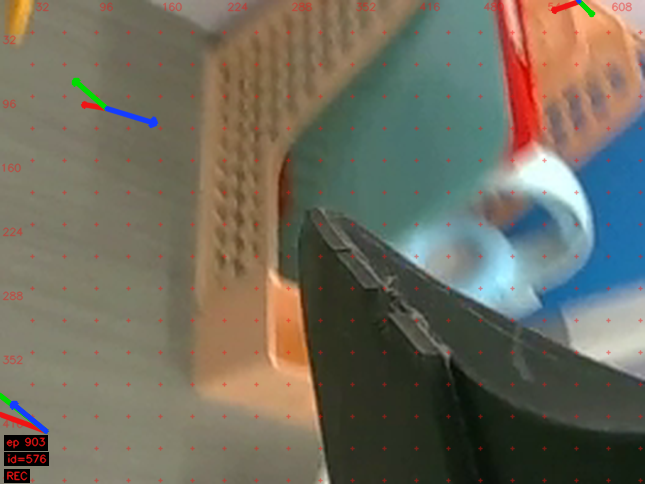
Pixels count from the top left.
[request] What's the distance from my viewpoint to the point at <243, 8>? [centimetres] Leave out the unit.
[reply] 86.8
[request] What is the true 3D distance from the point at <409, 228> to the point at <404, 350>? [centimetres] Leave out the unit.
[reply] 55.4
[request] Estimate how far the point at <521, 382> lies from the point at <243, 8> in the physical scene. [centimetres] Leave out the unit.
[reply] 81.6
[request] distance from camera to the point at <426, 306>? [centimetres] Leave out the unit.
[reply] 11.0
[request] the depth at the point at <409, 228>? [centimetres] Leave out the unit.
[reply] 65.3
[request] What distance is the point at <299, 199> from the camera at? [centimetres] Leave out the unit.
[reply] 77.0
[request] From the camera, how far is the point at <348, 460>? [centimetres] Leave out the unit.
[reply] 12.8
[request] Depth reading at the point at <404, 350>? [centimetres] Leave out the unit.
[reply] 10.1
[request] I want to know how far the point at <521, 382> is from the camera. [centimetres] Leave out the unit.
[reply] 8.8
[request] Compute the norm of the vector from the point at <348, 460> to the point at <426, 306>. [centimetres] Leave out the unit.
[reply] 2.9
